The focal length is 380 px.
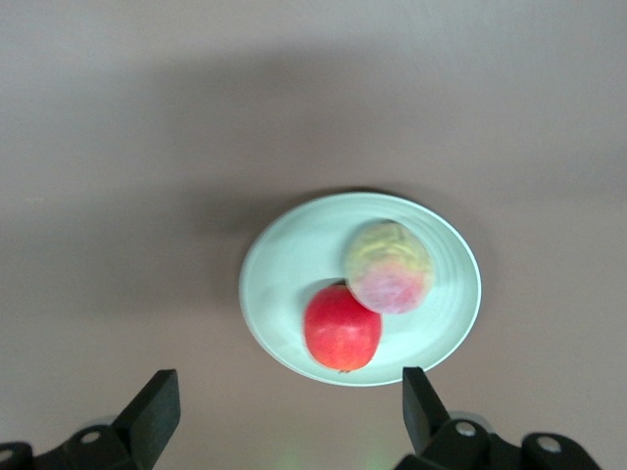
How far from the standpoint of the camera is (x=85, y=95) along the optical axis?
319 millimetres

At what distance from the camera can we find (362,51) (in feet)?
0.943

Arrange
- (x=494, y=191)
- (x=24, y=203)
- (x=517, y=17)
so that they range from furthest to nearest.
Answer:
(x=24, y=203)
(x=494, y=191)
(x=517, y=17)

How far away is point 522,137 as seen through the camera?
308mm

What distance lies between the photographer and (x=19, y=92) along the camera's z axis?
1.057 feet

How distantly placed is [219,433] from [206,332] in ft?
0.596

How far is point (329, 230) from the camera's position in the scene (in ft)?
1.162

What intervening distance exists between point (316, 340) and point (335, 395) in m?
0.163

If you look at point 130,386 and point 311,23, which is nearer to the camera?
point 311,23

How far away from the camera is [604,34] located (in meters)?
0.270

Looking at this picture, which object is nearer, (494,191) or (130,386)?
(494,191)

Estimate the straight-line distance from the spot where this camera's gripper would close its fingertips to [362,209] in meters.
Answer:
0.203

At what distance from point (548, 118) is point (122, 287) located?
0.438m

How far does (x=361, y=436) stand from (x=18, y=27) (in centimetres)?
55.8

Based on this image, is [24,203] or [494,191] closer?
[494,191]

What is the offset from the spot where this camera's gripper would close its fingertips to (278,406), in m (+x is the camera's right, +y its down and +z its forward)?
(-0.037, 0.158, 0.319)

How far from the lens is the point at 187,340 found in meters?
0.441

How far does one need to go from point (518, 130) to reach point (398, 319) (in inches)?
8.29

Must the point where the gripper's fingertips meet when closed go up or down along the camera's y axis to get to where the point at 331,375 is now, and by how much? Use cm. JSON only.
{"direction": "down", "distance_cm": 9.6}

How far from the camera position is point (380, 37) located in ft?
0.925

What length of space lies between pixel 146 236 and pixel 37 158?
0.390 ft

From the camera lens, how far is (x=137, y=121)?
1.070 ft

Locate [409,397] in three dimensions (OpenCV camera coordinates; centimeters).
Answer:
(3.4, 5.8, 13.7)

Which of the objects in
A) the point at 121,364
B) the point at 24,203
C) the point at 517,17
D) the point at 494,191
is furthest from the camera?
the point at 121,364

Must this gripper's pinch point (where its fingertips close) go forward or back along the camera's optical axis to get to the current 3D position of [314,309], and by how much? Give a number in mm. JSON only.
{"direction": "forward", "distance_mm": 181}

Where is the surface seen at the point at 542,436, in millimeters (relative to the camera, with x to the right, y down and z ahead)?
(59, 52, 98)

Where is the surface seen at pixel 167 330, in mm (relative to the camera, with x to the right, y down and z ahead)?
(-172, 109, 436)
